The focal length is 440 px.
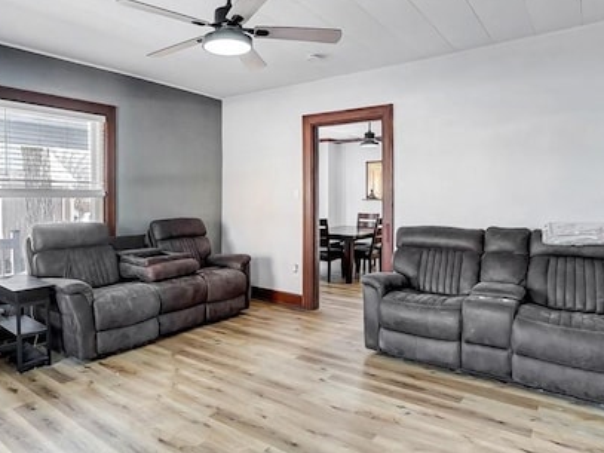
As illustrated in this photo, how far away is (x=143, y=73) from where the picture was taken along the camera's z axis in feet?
15.5

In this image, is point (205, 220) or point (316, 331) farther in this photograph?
point (205, 220)

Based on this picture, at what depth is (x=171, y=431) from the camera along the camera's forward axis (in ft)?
8.13

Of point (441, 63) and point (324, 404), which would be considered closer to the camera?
point (324, 404)

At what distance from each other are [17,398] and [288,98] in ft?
14.2

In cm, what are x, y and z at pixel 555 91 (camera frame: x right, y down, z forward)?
(215, -118, 409)

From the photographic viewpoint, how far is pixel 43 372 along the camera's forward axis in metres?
3.14

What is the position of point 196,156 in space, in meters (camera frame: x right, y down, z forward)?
(-1.46, -0.96, 5.76)

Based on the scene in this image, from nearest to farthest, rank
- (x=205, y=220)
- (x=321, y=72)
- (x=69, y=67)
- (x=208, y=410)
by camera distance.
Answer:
(x=208, y=410), (x=69, y=67), (x=321, y=72), (x=205, y=220)

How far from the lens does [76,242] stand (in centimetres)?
398

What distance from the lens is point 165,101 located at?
5.24 m

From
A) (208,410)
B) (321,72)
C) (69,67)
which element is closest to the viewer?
(208,410)

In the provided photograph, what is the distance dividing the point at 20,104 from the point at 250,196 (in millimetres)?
3015

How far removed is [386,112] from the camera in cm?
488

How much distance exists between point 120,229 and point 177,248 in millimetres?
687

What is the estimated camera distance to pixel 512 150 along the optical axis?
14.1 feet

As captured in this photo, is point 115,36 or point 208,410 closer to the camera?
point 208,410

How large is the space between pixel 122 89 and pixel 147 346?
2.87 metres

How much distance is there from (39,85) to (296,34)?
2771 millimetres

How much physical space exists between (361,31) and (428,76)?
116 centimetres

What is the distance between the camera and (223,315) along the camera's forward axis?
186 inches

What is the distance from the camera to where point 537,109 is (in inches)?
164

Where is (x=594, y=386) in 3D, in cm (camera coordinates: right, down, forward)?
(182, 101, 312)
